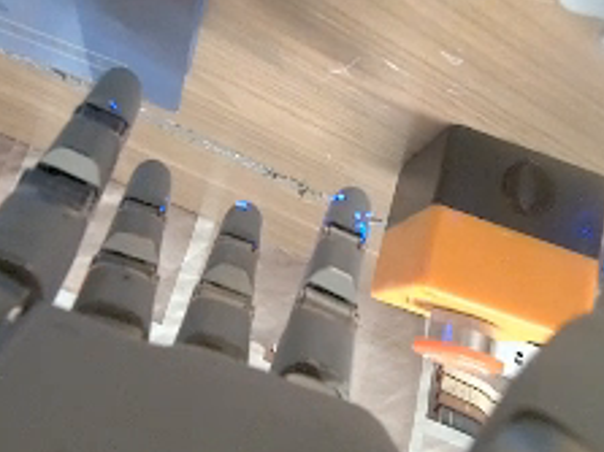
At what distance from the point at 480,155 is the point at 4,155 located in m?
0.47

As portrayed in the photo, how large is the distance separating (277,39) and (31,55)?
0.354ft

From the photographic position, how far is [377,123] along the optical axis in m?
0.27

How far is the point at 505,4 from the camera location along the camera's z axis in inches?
6.44

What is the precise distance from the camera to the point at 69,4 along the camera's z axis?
0.19 meters

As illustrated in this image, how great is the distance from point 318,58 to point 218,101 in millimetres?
89

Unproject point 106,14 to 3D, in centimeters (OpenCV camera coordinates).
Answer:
(-6.2, -6.2, 18.9)

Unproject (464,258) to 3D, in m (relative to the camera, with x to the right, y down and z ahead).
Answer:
(0.062, 0.011, 0.236)

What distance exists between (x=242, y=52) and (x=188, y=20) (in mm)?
64

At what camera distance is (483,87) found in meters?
0.21

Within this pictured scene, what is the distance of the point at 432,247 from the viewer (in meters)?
0.24

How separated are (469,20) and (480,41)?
0.037 feet

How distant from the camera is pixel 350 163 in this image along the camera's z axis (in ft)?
1.10

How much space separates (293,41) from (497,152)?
9.2cm

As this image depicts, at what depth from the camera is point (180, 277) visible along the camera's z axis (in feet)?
2.07

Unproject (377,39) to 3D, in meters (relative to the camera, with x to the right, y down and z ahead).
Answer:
(0.025, -0.058, 0.200)

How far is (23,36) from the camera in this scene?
22.9cm

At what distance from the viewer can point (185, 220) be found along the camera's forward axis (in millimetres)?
638
